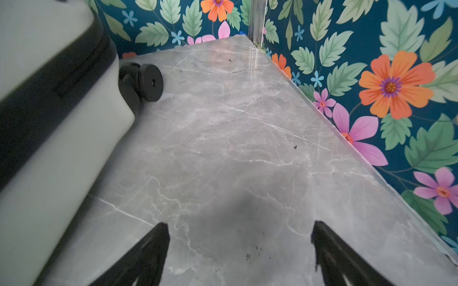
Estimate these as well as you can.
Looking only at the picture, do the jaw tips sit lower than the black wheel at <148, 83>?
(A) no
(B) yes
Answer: (B) yes
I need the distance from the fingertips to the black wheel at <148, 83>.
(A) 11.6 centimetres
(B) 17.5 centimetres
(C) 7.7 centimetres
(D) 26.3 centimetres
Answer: (D) 26.3 centimetres
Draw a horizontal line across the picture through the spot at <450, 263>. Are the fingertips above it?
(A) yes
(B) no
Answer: (A) yes
